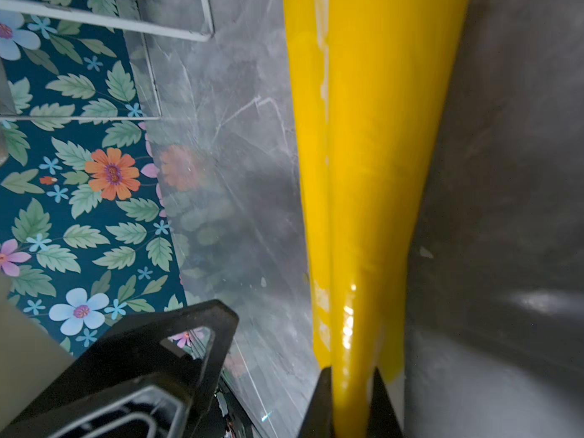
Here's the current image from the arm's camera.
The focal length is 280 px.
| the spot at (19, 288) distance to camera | 64 cm. |
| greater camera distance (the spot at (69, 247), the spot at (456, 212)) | The spot at (69, 247). |
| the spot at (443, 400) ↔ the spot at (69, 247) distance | 76 cm. |
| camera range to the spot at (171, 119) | 43 cm. |
